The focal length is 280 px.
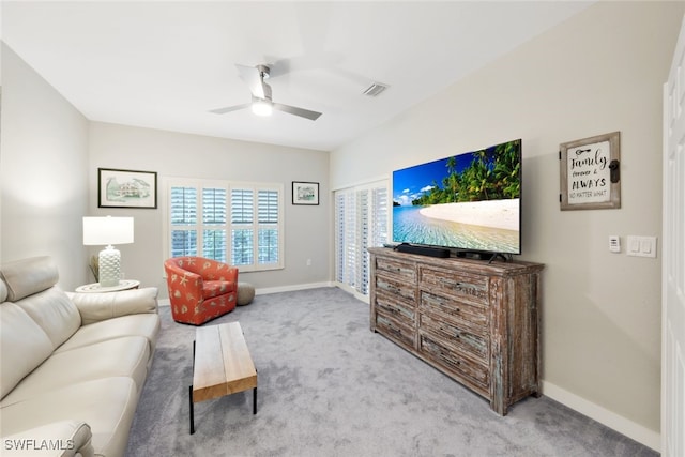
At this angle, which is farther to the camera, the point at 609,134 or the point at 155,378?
the point at 155,378

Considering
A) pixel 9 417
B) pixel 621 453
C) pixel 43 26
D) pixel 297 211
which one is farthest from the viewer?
pixel 297 211

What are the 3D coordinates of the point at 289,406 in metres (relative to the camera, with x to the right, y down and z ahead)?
(-0.37, 1.24, 1.98)

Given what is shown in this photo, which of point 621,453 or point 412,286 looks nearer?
point 621,453

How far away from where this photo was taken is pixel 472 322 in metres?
2.08

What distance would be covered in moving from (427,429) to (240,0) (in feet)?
9.60

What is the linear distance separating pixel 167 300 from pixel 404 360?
146 inches

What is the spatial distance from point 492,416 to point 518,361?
16.3 inches

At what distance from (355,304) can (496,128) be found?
301 centimetres

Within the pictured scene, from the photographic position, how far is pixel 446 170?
8.29 feet

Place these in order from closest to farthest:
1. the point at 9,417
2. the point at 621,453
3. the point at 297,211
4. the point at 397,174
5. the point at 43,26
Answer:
the point at 9,417 → the point at 621,453 → the point at 43,26 → the point at 397,174 → the point at 297,211

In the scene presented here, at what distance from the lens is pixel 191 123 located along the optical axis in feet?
13.0

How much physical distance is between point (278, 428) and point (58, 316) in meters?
1.78

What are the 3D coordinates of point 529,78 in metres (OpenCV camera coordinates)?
(1.44, -1.15, 2.17)

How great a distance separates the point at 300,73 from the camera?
2615mm

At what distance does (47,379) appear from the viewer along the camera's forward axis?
4.99ft

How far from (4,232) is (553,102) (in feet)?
13.9

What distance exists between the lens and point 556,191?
2.02m

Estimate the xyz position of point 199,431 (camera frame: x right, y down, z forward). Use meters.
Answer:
(-0.88, 1.25, 1.74)

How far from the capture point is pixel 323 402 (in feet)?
6.60

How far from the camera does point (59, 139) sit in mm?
3016

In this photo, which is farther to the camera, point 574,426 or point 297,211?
point 297,211

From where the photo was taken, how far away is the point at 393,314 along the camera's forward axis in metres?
2.91
